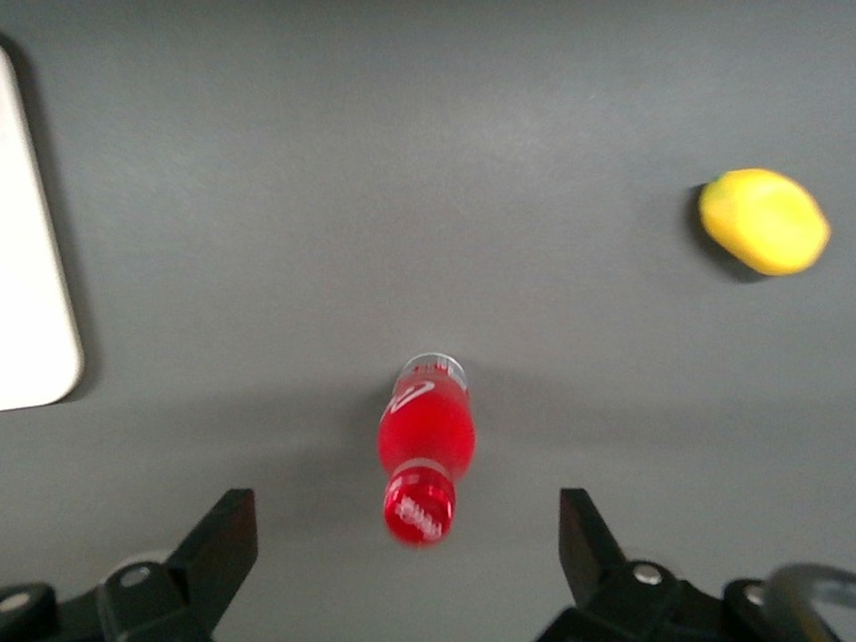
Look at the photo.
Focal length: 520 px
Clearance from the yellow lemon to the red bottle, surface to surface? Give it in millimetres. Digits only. 183
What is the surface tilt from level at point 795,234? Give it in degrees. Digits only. 5
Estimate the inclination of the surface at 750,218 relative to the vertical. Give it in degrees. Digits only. 73
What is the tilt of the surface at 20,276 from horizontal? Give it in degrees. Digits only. 0
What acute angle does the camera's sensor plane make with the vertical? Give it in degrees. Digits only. 84
